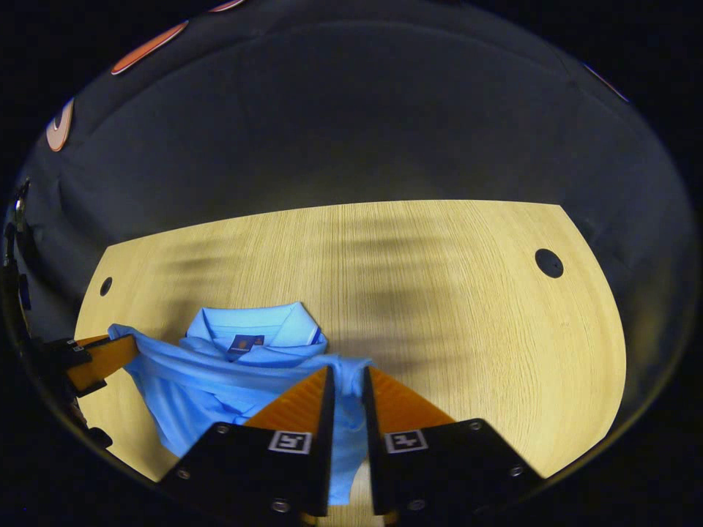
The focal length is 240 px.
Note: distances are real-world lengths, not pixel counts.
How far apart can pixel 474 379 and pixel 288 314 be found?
0.220 meters

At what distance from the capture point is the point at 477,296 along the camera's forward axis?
0.248 metres

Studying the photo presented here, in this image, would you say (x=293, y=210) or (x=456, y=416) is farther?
(x=293, y=210)

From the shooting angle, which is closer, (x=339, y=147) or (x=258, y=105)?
(x=258, y=105)

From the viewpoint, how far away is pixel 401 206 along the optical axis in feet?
1.155

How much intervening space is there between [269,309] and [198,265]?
169mm

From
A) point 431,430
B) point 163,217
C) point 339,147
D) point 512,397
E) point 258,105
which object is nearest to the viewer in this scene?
point 431,430

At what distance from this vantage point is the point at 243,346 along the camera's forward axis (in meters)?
0.229

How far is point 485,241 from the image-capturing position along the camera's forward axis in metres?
0.297

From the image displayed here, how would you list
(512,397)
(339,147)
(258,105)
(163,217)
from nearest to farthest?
(512,397)
(258,105)
(339,147)
(163,217)

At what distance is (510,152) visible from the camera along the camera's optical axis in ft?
0.838

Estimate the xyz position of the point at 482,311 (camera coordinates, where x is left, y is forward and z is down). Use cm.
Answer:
(-15.3, 23.5, 6.2)

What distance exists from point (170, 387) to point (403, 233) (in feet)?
1.225

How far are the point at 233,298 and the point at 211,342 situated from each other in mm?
73

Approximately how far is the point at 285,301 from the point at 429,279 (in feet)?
0.570

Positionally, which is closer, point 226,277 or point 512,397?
point 512,397

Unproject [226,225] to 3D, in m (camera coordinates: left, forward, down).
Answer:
(0.219, 0.367, -0.077)

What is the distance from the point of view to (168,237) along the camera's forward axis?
375 millimetres

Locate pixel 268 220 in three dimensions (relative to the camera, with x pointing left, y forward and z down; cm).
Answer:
(13.4, 35.7, -8.0)

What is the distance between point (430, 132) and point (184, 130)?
329mm

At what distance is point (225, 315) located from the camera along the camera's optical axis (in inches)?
10.05

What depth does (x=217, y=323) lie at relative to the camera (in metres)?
0.250

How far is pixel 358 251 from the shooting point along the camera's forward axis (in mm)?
304
